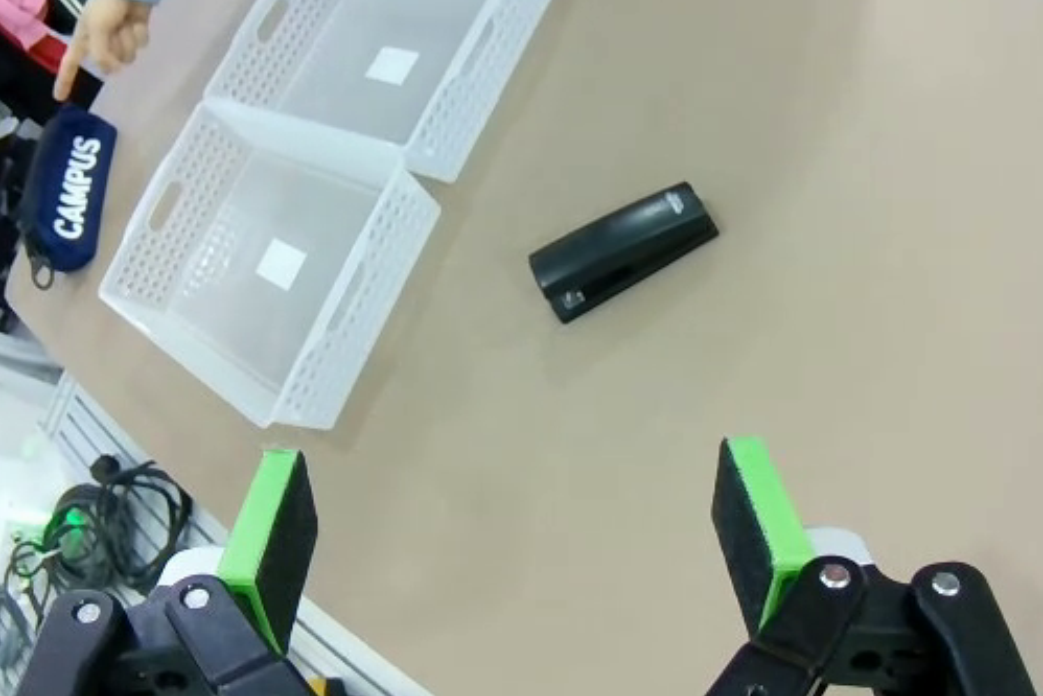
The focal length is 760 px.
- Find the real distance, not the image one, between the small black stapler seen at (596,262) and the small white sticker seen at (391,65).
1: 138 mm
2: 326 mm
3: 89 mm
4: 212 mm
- 2
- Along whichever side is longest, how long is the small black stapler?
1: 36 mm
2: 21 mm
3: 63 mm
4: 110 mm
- 4
